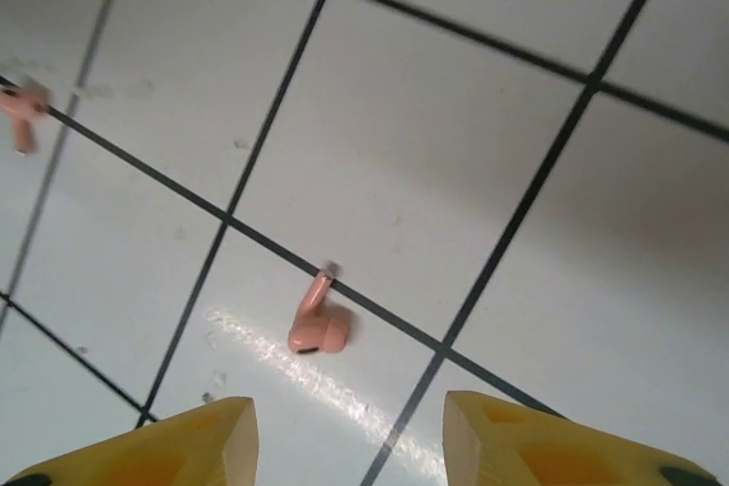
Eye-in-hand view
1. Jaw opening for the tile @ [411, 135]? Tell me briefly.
Just about 94 mm.
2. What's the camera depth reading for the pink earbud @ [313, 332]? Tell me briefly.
182 mm, roughly.
